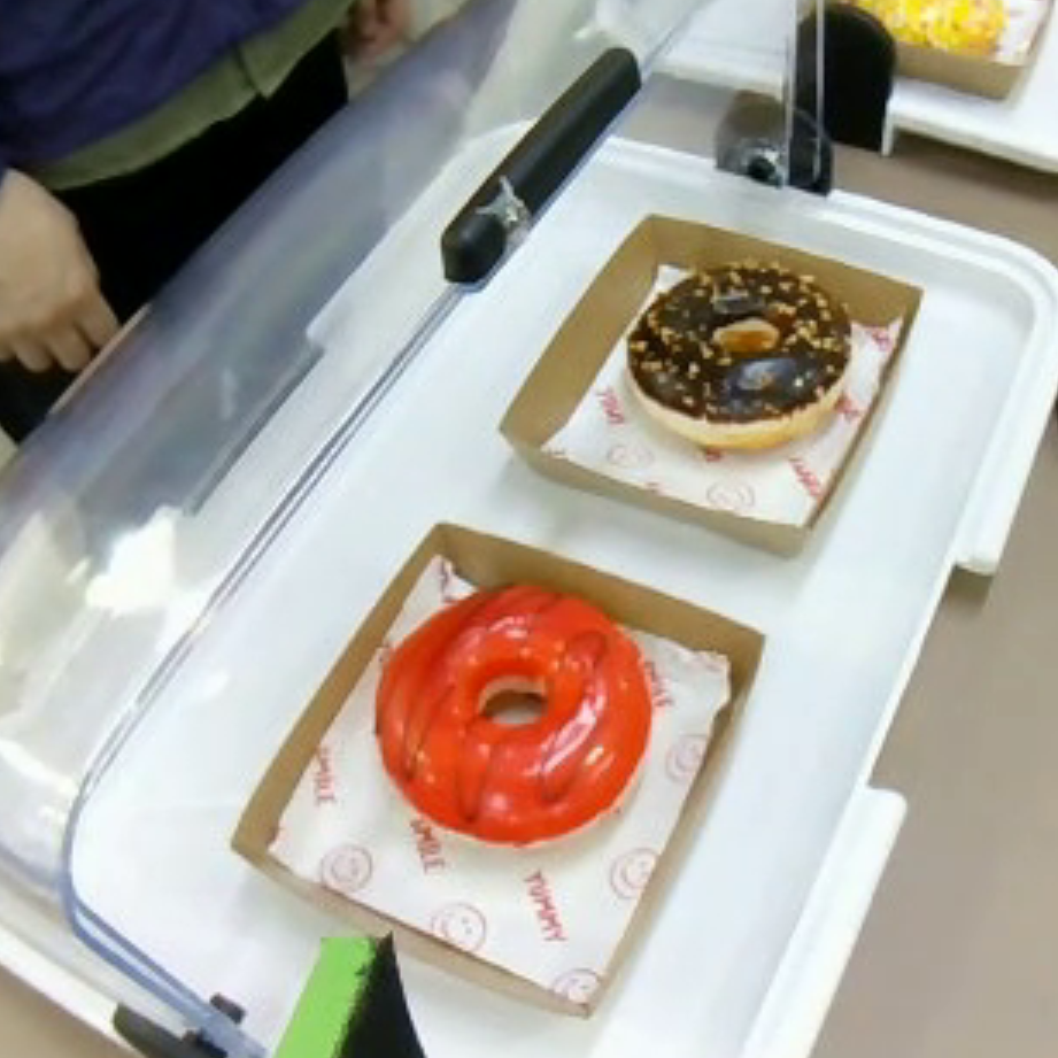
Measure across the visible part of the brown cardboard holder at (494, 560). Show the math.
Physical size: about 13.9 cm
Opposite edges: (330, 670), (687, 844)
Size in pixels = sqrt((687 - 330)^2 + (844 - 670)^2) = 397 px
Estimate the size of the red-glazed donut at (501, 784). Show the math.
Physical size: about 9.0 cm
Opposite edges: (381, 750), (645, 684)
Size in pixels = sqrt((645 - 381)^2 + (750 - 684)^2) = 272 px
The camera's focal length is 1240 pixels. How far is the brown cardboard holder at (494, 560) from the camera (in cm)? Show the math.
Depth = focal length * physical size / size in pixels = 1240 * 13.9 / 397 = 43.4 cm
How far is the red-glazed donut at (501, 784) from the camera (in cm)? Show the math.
Depth = focal length * physical size / size in pixels = 1240 * 9.0 / 272 = 41.0 cm
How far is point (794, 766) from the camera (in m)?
0.427
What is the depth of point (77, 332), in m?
0.561
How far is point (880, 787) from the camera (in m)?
0.427
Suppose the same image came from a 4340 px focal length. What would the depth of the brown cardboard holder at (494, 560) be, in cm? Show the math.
Depth = focal length * physical size / size in pixels = 4340 * 13.9 / 397 = 152.0 cm
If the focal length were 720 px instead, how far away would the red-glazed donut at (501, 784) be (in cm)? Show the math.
Depth = focal length * physical size / size in pixels = 720 * 9.0 / 272 = 23.8 cm
